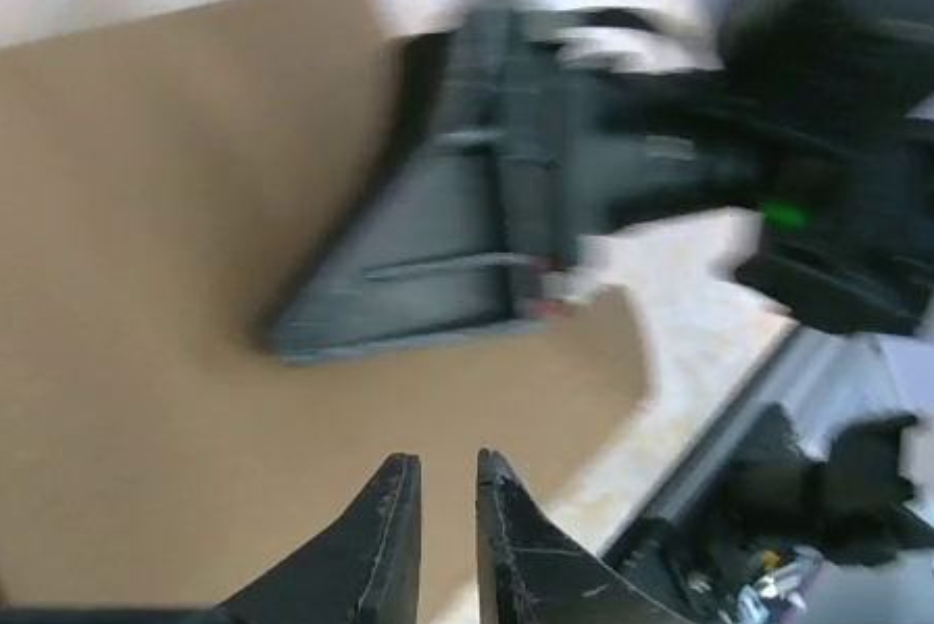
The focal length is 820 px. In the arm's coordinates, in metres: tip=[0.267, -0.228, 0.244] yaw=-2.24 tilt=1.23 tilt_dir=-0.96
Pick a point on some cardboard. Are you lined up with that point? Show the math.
Cardboard: pixel (38, 241)
Where the gripper would land, going straight down: (181, 517)
Error right in the picture ≈ -0.049 m
Error up in the picture ≈ 0.081 m
Picture right, in the arm's axes = (cos(yaw), sin(yaw)) = (cos(-2.24), sin(-2.24)) = (-0.620, -0.784)
Picture up, in the arm's axes = (-sin(yaw), cos(yaw)) = (0.784, -0.620)
Move = error right × picture right + error up × picture up = -0.049 × (-0.620, -0.784) + 0.081 × (0.784, -0.620) = (0.094, -0.012) m
New position = tip + move = (0.267, -0.228) + (0.094, -0.012) = (0.361, -0.240) m
Length of the move = √(0.094² + (-0.012)²) = 0.095 m
Lined up (within 0.02 m)? 0.095 ≥ 0.02, so no
